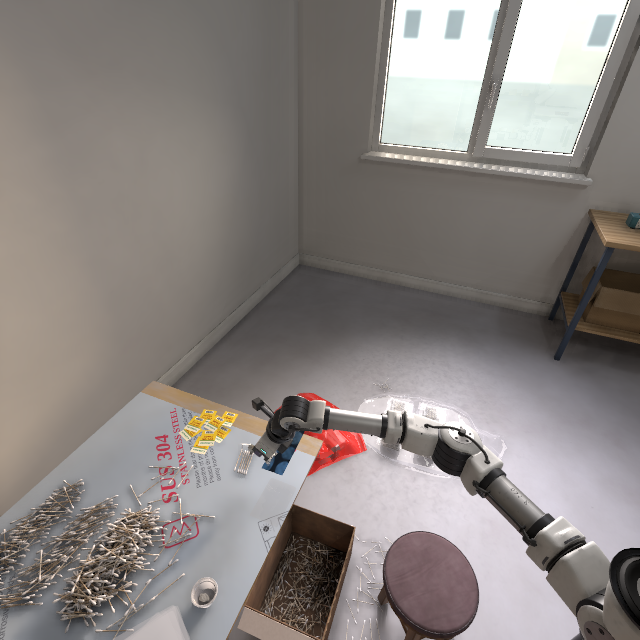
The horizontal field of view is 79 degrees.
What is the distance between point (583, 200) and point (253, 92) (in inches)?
80.86

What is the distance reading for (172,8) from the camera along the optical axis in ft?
5.062

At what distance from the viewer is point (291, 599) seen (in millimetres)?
1290

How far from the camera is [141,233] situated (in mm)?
1668

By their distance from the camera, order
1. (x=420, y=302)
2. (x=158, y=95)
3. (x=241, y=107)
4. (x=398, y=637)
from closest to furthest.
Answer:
1. (x=398, y=637)
2. (x=158, y=95)
3. (x=241, y=107)
4. (x=420, y=302)

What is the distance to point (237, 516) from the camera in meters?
0.963

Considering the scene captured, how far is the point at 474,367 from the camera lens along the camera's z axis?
90.38 inches

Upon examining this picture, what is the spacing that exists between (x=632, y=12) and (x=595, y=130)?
532 mm

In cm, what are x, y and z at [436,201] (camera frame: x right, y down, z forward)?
(80.4, -81.8, 267.1)

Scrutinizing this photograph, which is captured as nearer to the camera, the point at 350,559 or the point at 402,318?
the point at 350,559

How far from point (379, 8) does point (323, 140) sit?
800mm

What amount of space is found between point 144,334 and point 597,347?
2702 millimetres

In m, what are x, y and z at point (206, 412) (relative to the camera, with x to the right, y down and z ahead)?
(-0.363, 0.296, 1.237)

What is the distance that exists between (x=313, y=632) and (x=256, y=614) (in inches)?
9.67

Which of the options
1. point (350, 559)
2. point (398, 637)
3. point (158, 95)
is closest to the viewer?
point (398, 637)

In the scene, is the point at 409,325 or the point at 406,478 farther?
the point at 409,325

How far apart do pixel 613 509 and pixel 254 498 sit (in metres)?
1.525

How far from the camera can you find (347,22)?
7.656 ft

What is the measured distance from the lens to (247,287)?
264.1cm

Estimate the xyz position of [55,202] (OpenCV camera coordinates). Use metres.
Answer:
(-0.885, -0.393, 1.295)

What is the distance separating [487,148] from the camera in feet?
8.033

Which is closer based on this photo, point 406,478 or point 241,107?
point 406,478

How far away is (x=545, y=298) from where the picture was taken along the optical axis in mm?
2729
